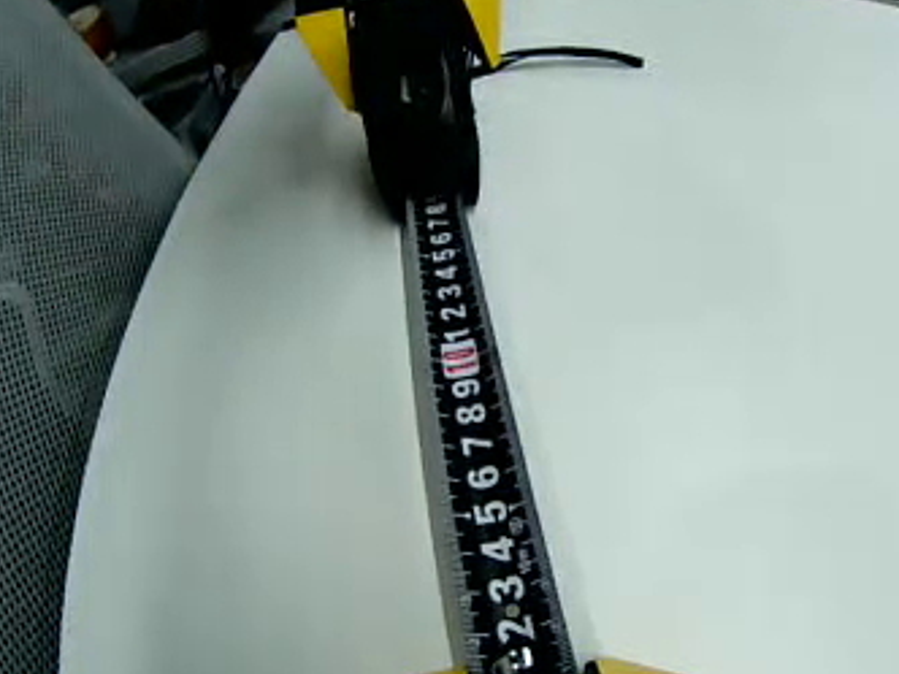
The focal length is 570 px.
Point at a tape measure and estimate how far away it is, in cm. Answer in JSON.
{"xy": [494, 567], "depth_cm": 13.0}
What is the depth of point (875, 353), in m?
0.18
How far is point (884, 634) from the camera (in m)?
0.12
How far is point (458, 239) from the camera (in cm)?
20.1
